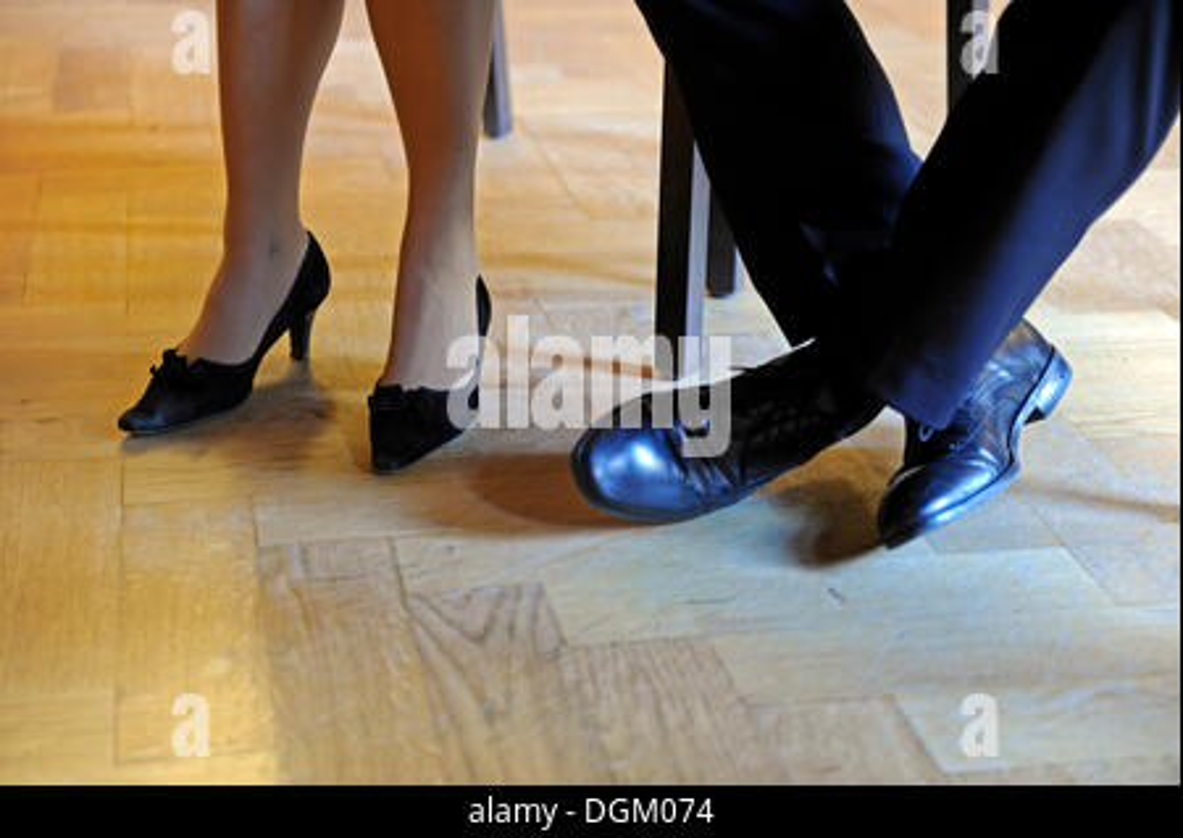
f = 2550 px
camera to the black leather dress shoe at (750, 455) distance pls
Spell it out. Answer: seven feet
I'd like the distance from the camera to the shoe sole at (1023, 419). Spell it out. Answer: seven feet
Kindly provide the distance between the chair leg at (682, 237) and the spot at pixel (974, 668). Spell it out. Answer: two feet
The spot at pixel (974, 668) vs the chair leg at (682, 237): is the first one nearer the camera? Answer: yes
Is the black high heel shoe at (222, 379) out past 20 feet from the camera? Answer: no
